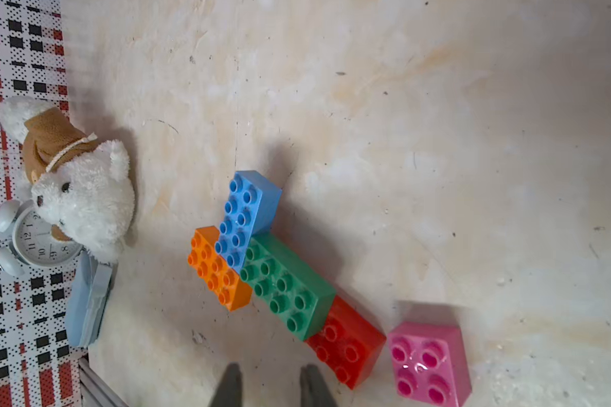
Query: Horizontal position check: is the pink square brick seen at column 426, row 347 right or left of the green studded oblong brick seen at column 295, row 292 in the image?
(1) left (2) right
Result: 2
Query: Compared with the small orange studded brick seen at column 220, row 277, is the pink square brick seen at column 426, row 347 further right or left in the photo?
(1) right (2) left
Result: 1
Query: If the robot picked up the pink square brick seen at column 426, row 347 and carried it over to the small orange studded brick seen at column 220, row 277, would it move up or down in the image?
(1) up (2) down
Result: 1
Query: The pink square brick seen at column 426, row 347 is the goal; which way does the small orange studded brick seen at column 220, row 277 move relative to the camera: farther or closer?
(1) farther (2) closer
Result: 2
